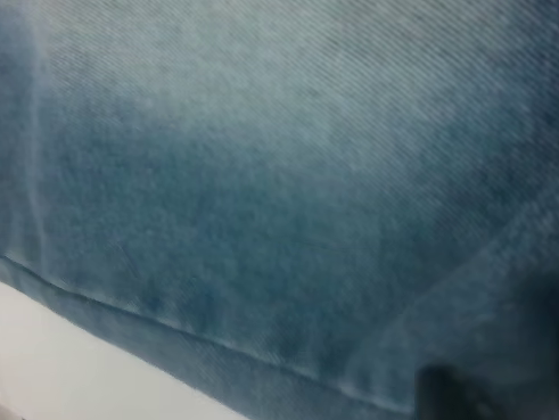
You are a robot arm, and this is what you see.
How far does the spot at x=35, y=412 sit from the spot at x=159, y=110? Use m. Answer in a sentence. It's about 0.196 m.
Which of the spot at x=150, y=93 and the spot at x=462, y=29 is at the front, depth-wise? Tell me briefly. Going with the spot at x=462, y=29.
What is the distance between the spot at x=71, y=389 and the spot at x=265, y=114, measured point to point? Use m. Tell me briefly. 0.180 m
